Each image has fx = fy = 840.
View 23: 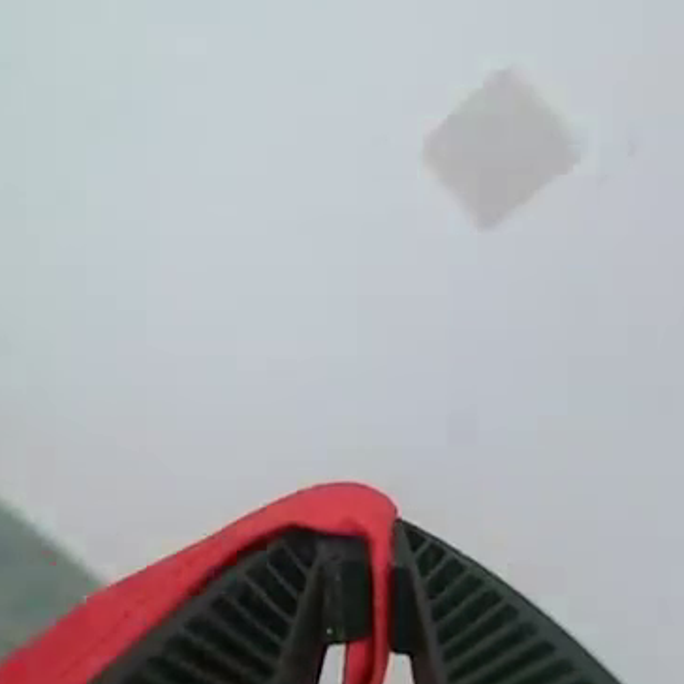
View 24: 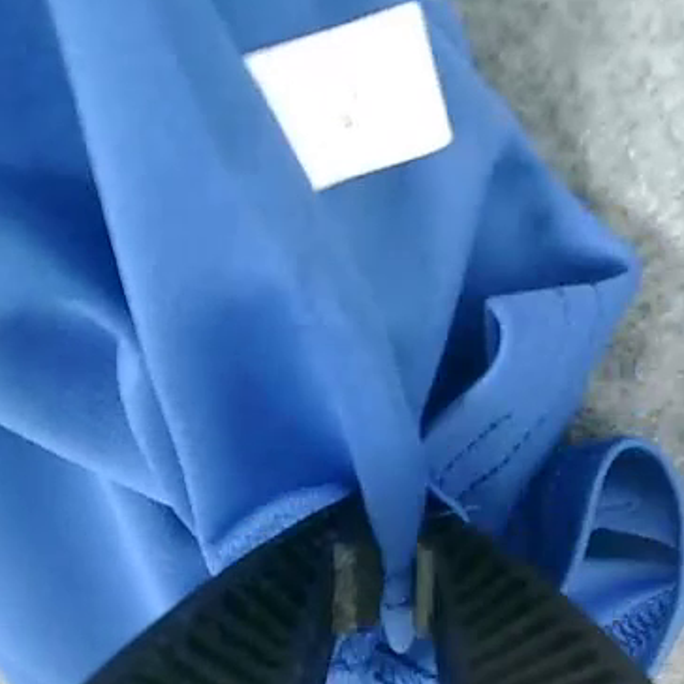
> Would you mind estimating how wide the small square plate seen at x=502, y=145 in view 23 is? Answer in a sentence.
Edge to edge, the small square plate seen at x=502, y=145 in view 23 spans 6.3 cm.
